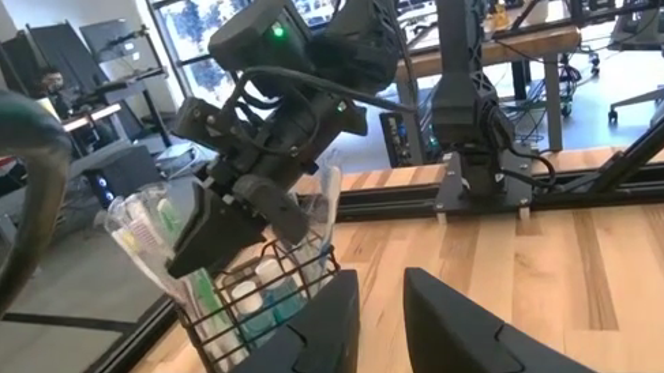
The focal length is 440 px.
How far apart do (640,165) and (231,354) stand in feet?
1.632

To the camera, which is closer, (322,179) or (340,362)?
(340,362)

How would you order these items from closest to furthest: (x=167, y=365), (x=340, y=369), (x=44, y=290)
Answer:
(x=340, y=369), (x=167, y=365), (x=44, y=290)

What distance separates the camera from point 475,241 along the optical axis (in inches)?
21.39

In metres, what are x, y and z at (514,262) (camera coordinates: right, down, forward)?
(0.204, 0.085, 0.485)

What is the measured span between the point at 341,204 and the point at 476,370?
65.5cm

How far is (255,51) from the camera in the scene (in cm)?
33.8

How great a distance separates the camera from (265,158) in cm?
35.8

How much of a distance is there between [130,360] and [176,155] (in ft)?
12.476

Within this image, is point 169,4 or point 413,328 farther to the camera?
point 169,4

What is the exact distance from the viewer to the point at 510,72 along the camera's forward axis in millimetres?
3146

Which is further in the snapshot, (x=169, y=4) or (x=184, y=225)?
(x=169, y=4)

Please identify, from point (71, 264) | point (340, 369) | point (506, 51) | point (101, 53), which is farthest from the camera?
point (101, 53)

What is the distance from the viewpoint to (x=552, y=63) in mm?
1709

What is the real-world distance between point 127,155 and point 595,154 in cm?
347.5

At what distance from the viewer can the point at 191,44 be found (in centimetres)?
501.8

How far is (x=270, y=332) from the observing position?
1.354 ft

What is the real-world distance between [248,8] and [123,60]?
425.9 centimetres

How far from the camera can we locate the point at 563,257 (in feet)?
1.539

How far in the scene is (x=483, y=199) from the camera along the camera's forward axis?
0.586 meters

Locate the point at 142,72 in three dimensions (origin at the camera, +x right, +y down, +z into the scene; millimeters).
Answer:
(-1754, -1052, 4155)

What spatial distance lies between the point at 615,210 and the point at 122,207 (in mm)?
546

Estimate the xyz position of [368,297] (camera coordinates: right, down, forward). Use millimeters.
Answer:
(42, 128, 502)
